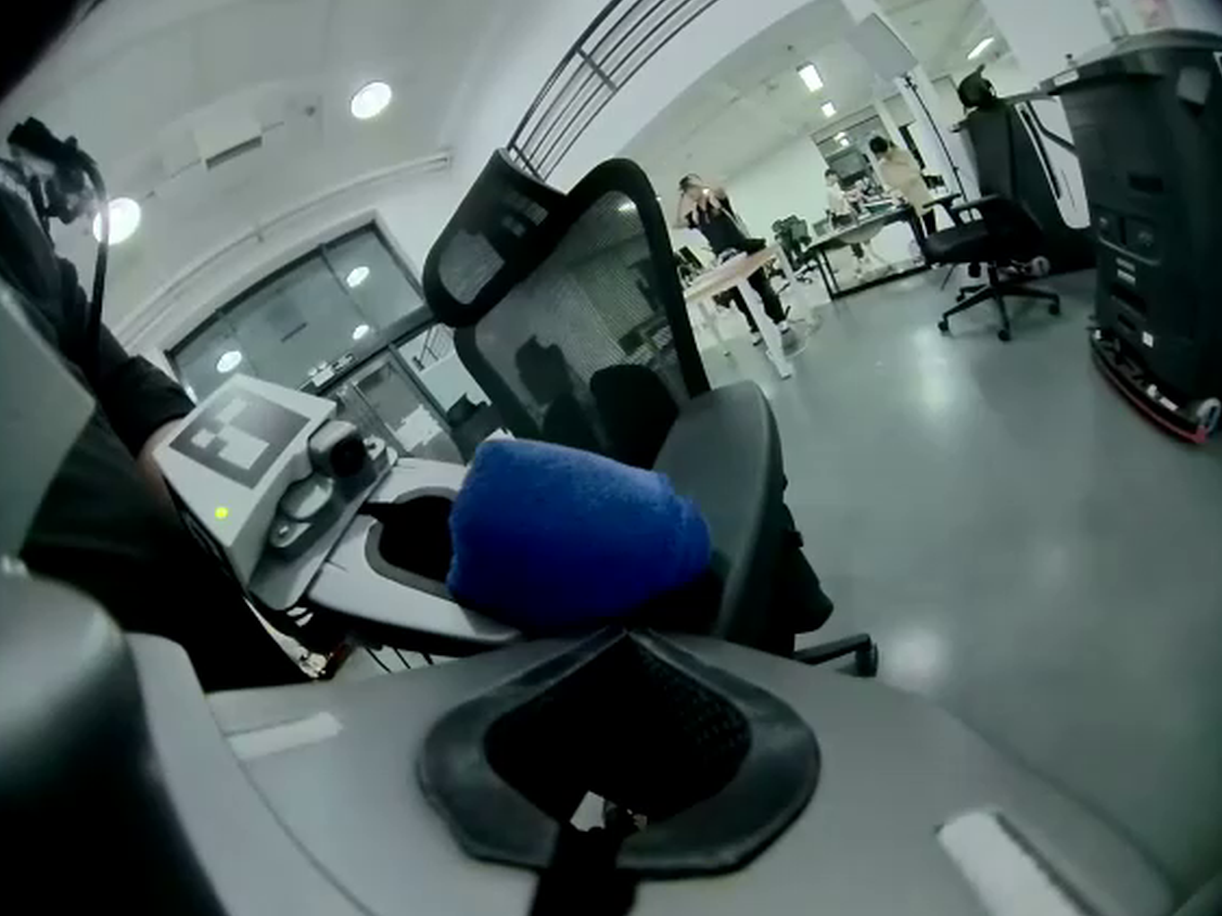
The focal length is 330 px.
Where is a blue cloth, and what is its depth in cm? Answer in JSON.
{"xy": [567, 537], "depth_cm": 9.4}
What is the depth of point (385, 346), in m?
3.71
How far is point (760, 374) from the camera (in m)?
2.34
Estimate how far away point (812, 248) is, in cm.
254.6
